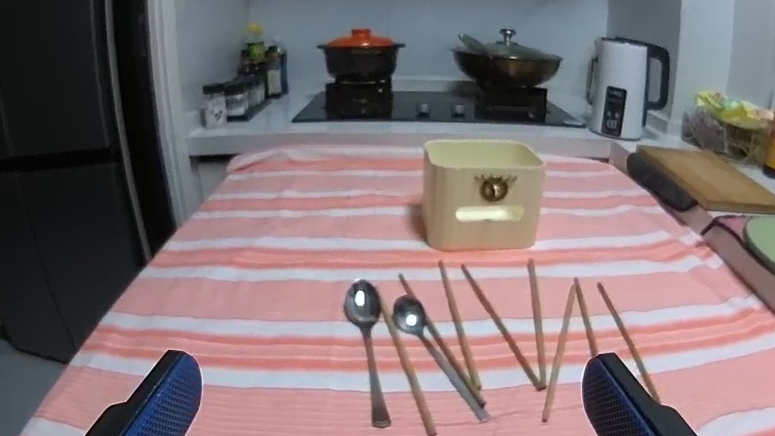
Query: Which of these two is further from the camera: the cream utensil box, the wooden cutting board near (708,178)?
Result: It would be the wooden cutting board.
Query: What does the cream utensil box measure across in mm?
Result: Just about 166 millimetres.
